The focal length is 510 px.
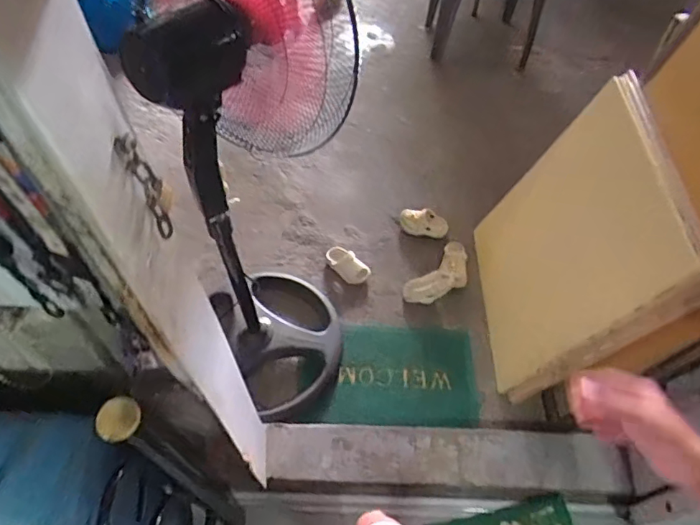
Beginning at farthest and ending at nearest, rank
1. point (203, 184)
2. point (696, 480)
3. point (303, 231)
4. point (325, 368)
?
point (303, 231), point (325, 368), point (203, 184), point (696, 480)

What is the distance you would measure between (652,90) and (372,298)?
94.2 centimetres

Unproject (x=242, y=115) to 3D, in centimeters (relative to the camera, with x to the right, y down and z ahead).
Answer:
(-19.3, -26.4, 92.2)

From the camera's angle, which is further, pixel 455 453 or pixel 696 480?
pixel 455 453

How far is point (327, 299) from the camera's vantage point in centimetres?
166.5

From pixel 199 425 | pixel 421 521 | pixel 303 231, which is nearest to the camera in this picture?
pixel 199 425

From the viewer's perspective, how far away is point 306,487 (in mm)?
1318

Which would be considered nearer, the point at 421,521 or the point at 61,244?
the point at 61,244

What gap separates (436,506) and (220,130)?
1045 mm

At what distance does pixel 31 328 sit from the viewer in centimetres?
66.5

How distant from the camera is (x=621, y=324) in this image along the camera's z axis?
1105 mm

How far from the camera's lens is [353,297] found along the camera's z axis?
5.483 feet

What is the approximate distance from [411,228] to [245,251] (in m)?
0.587

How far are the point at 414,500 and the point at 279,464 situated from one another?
35.8 centimetres

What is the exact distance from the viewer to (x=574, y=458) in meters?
1.307

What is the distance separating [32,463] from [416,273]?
1278 mm

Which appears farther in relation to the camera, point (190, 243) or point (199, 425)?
point (190, 243)

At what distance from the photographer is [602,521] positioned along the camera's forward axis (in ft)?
4.215

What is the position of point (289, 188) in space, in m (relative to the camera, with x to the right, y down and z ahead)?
(-0.230, -0.282, 1.961)

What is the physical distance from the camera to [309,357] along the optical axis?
151.5 centimetres

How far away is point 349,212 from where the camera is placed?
77.25 inches

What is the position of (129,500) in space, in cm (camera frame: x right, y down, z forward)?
(-30.6, 33.0, 71.3)

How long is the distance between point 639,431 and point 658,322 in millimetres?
638
